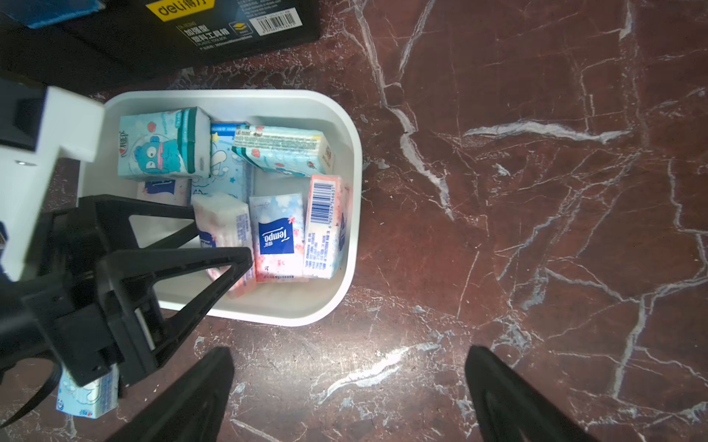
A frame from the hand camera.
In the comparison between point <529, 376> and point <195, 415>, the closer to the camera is point <195, 415>.
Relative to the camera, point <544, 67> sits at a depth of 22.1 cm.
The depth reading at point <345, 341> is 24.2 cm.
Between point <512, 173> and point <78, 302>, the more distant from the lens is point <512, 173>.
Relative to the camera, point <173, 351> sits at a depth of 14.9 cm.
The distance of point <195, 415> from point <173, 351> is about 9.6 cm.
